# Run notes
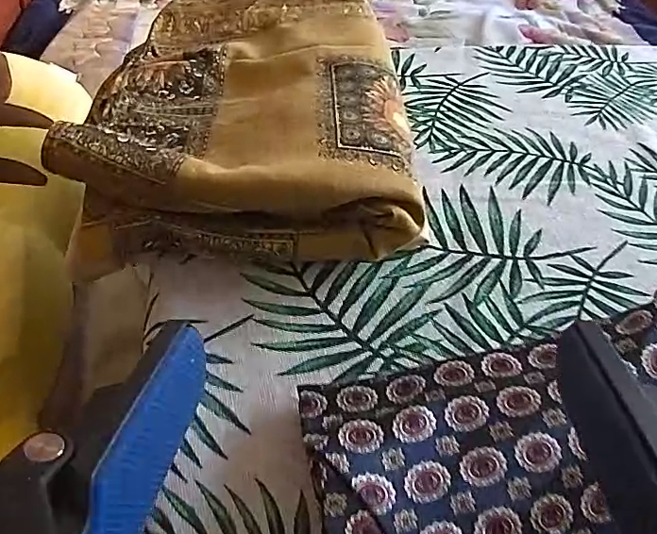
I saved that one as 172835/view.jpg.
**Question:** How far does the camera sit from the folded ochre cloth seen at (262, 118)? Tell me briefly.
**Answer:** Roughly 27.4 cm from the viewpoint.

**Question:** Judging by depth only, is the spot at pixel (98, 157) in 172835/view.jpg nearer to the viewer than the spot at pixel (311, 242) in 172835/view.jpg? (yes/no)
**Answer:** Yes.

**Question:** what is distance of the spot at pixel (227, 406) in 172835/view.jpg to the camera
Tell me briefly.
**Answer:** Around 22.8 cm.

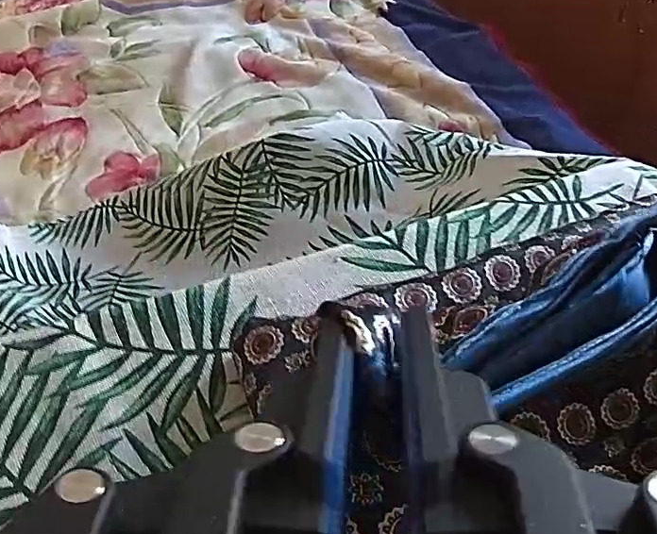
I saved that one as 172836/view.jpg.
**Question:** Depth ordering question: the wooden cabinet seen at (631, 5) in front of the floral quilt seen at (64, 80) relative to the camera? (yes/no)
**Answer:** No.

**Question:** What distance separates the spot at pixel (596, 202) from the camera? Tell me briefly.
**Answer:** Around 29.0 cm.

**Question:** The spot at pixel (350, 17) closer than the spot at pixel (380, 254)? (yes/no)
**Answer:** No.

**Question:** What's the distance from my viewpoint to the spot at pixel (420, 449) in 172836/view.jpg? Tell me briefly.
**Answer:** 8.2 cm, roughly.

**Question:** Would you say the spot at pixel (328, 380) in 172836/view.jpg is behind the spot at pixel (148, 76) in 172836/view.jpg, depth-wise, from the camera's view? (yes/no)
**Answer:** No.

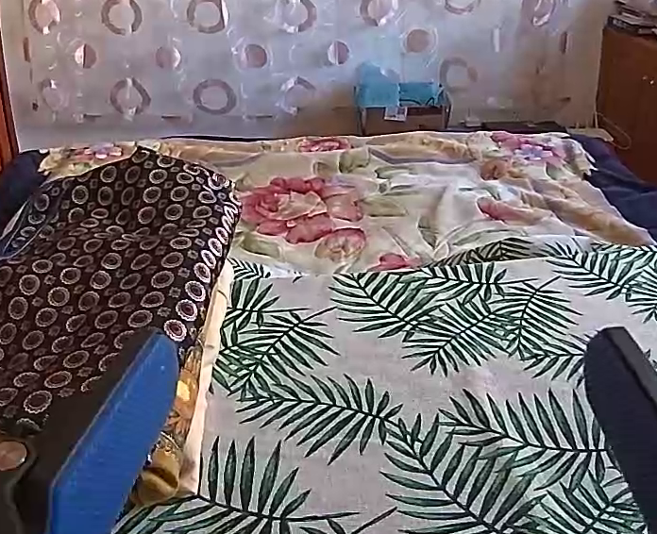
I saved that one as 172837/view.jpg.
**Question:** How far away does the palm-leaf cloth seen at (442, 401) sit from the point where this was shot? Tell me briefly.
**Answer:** Looks like 37.1 cm.

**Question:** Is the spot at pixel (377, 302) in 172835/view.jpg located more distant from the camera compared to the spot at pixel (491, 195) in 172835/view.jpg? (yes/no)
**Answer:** No.

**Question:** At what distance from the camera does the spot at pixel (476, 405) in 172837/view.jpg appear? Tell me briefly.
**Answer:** Maybe 36.4 cm.

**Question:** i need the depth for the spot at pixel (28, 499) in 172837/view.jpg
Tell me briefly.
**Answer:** Roughly 7.1 cm.

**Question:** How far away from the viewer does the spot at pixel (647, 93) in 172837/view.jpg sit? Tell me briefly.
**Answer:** 176.2 cm.

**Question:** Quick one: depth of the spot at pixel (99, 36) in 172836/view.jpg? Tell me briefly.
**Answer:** I'd say 82.4 cm.

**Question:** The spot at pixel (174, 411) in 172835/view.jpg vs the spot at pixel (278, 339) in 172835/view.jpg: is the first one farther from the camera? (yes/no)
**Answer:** No.

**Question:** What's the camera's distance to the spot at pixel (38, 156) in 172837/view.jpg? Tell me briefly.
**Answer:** The depth is 122.7 cm.

